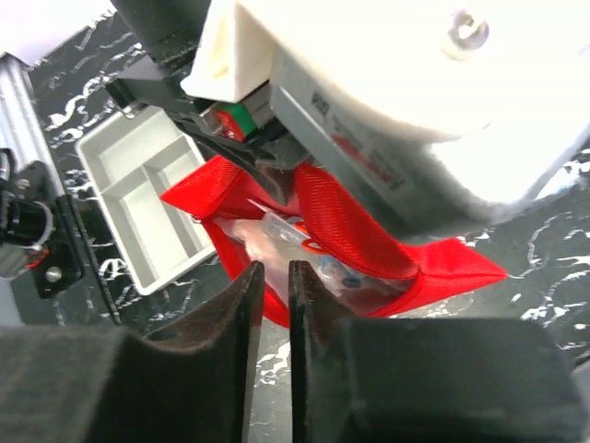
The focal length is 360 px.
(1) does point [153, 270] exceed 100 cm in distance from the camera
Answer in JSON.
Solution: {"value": false}
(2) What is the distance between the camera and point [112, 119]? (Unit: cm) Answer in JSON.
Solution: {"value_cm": 47.6}
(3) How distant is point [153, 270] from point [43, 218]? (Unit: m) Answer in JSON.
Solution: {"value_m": 0.170}
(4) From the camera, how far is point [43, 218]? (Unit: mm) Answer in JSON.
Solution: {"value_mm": 474}
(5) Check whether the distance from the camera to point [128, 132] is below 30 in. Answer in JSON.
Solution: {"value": true}
